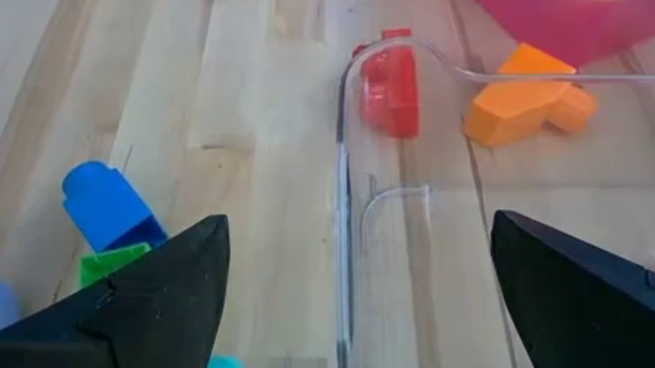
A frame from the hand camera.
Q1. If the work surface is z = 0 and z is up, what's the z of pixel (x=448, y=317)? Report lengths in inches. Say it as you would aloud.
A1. zero inches

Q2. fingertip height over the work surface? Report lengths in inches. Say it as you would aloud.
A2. six inches

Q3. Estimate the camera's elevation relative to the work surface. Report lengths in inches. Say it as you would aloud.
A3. ten inches

